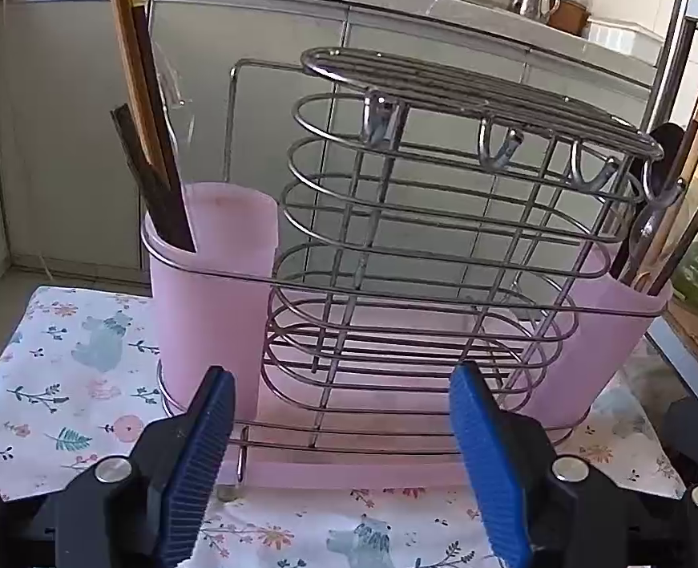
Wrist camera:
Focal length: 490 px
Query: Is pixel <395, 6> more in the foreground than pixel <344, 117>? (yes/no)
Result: yes
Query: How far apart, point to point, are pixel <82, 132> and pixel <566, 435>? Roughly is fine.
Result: around 103 cm
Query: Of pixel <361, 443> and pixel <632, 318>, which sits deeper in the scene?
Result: pixel <361, 443>
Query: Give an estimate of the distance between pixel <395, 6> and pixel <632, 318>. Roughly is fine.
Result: around 82 cm
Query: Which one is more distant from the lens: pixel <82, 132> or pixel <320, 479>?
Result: pixel <82, 132>
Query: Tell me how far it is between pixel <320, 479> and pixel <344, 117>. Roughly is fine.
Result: around 84 cm
